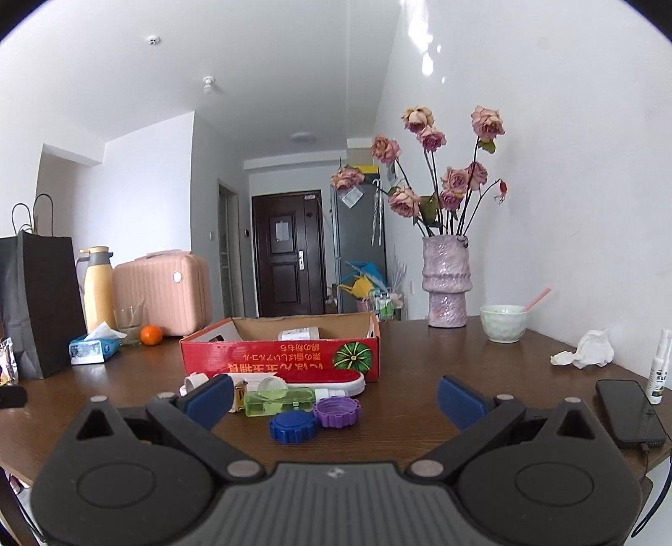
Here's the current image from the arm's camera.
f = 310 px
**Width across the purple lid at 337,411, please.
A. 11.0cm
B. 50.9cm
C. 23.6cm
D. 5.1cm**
D

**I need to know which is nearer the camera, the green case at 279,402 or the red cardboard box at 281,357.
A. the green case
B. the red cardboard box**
A

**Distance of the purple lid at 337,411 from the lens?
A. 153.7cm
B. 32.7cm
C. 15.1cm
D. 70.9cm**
B

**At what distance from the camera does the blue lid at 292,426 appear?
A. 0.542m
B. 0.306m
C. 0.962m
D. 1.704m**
B

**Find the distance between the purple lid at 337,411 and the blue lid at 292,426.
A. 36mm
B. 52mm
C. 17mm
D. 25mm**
B

